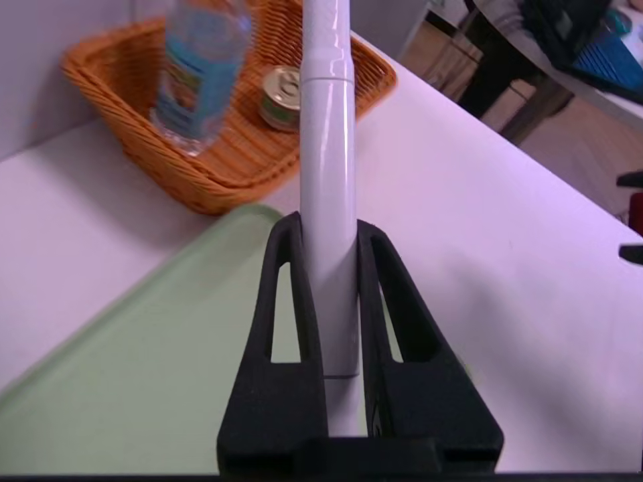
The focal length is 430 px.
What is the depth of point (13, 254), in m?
0.32
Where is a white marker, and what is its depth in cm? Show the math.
Pixel: (327, 168)
Edge pixels: (301, 217), (356, 216)
Span in the image = sqrt((356 - 301)^2 + (217 - 216)^2) = 55 px
True span ≈ 1.6 cm
Distance from the camera = focal length * true span / span in the image = 430 * 1.6 / 55 = 12.5 cm
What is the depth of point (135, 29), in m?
0.37
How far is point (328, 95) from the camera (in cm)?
12.8
